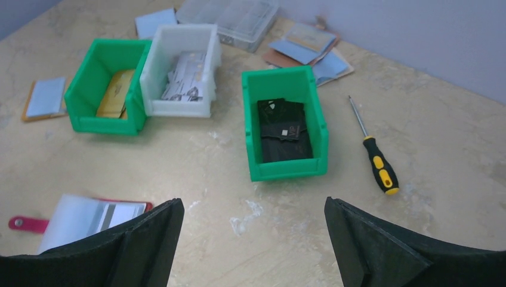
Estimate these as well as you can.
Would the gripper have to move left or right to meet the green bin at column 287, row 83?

right

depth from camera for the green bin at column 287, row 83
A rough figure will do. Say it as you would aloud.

forty-six centimetres

